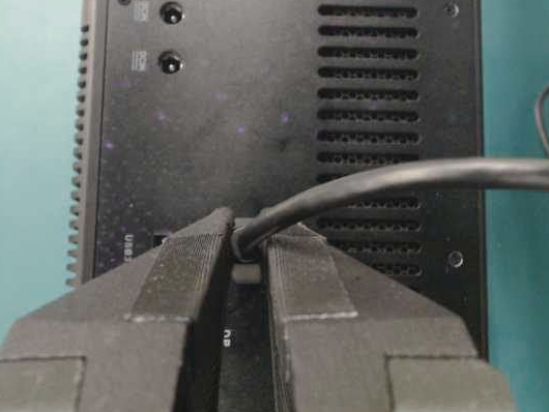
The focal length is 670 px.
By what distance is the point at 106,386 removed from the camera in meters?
0.081

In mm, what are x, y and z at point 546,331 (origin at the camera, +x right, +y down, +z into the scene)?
(150, 70, 375)

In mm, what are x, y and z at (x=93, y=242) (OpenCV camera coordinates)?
(-51, 10, 188)

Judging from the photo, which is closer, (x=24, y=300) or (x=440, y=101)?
(x=440, y=101)

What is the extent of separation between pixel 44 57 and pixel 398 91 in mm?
239

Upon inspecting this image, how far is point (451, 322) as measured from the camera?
94 mm

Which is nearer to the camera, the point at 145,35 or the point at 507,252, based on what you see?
the point at 145,35

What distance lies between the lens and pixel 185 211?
190 mm

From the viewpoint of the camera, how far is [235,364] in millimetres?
186

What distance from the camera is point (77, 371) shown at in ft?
0.274

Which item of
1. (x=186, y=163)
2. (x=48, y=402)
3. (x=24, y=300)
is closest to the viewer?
(x=48, y=402)

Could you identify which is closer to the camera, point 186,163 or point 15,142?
point 186,163

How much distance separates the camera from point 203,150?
0.192 meters

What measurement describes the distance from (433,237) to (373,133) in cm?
3.5

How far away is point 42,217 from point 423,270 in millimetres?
237

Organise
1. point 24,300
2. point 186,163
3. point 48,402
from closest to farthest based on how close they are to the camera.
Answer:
point 48,402, point 186,163, point 24,300

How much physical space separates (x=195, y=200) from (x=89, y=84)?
45 mm

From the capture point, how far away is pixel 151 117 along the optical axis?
0.192 meters

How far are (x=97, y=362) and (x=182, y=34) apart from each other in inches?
5.12

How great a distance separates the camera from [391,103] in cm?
19.7

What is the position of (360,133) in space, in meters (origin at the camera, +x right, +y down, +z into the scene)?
(0.025, -0.021, 0.197)

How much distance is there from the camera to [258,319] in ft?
0.618

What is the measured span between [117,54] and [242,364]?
95mm
